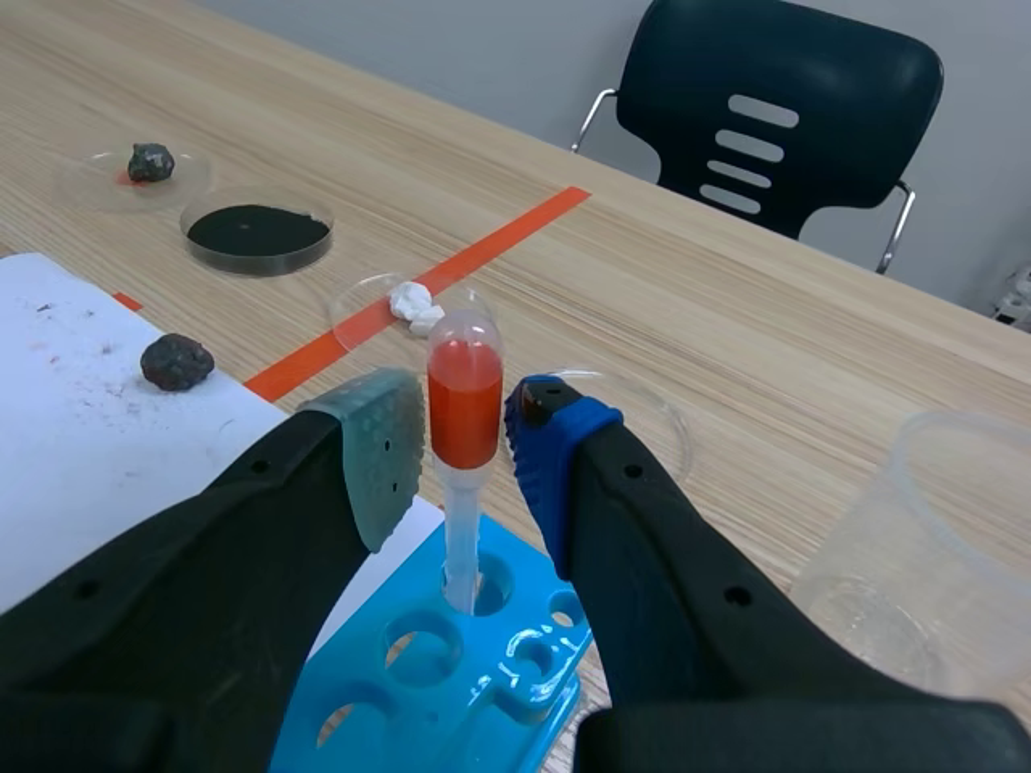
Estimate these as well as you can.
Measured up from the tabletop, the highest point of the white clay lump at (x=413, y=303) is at 0.6 in.
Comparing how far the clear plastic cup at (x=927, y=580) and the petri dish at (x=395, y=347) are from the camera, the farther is the petri dish.
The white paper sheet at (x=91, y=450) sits 10.2 in from the camera.
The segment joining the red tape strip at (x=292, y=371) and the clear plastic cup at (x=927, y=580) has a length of 10.7 in.
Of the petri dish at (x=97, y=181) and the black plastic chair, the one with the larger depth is the black plastic chair.
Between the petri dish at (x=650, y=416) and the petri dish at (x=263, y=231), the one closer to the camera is the petri dish at (x=650, y=416).
